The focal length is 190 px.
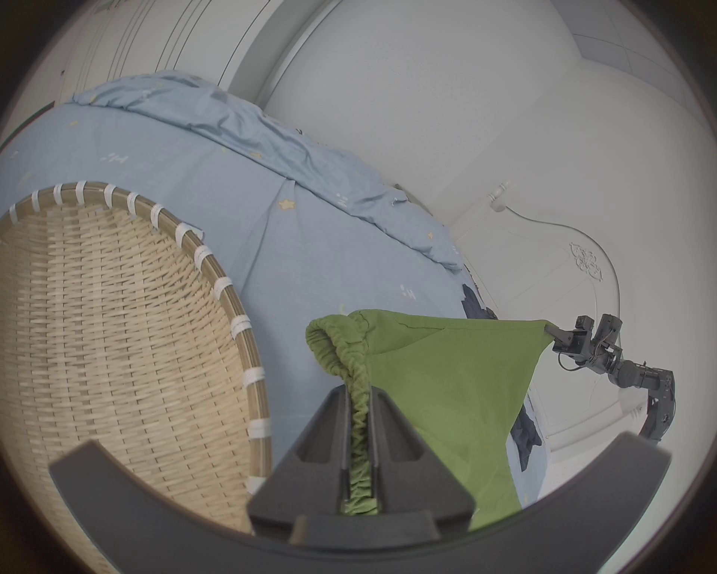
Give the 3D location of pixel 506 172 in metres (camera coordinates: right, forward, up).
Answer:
(1.036, 1.021, 0.800)

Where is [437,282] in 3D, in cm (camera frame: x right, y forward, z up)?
(24.9, 58.7, 1.7)

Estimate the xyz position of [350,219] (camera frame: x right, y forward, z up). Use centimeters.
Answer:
(-1.9, 45.7, 16.5)

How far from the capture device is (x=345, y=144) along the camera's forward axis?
1.182 m

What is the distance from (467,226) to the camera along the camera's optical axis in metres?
1.172

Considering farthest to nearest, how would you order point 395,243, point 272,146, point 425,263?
point 425,263 → point 395,243 → point 272,146

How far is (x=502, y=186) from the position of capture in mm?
995

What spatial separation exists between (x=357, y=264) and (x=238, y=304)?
0.270 m

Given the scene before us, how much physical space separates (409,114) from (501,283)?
1271mm

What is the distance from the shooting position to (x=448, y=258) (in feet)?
2.400

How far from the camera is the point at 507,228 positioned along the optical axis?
935mm

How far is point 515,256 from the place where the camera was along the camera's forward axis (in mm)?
866

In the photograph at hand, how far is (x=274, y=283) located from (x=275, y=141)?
1.273 ft

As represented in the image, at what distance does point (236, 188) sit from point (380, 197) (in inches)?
16.24

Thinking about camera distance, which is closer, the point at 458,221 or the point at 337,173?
the point at 337,173

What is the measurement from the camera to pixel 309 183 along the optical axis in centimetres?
41.5

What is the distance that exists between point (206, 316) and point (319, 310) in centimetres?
14.0

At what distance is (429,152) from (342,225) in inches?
55.20

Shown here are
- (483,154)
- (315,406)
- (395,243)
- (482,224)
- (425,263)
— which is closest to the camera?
(315,406)

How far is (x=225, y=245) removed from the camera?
199 millimetres

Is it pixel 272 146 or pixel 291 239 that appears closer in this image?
pixel 291 239

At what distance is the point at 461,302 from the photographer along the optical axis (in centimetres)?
62.6

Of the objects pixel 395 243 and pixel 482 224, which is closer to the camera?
pixel 395 243
